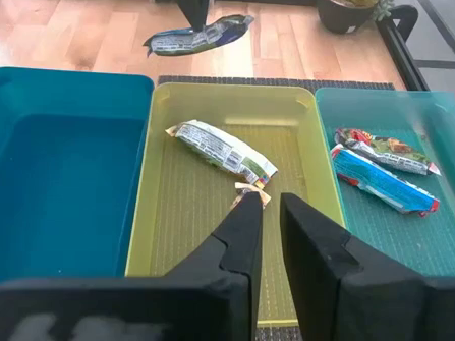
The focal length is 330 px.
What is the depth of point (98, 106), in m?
0.415
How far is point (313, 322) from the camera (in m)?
0.078
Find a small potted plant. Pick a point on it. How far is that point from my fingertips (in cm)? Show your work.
Where the fingertips would meet: pixel (273, 214), depth: about 10.9 cm
Small potted plant: pixel (354, 1), depth: about 53.4 cm
Forward = object depth - fingertip depth = 53.4 - 10.9 = 42.5 cm
Right of the fingertips: about 17.3 cm
Down from the fingertips: about -27.2 cm
Total distance = sqrt(forward^2 + right^2 + down^2) = sqrt(42.5^2 + 17.3^2 + (-27.2)^2) = 53.3 cm
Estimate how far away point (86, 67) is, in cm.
48.6
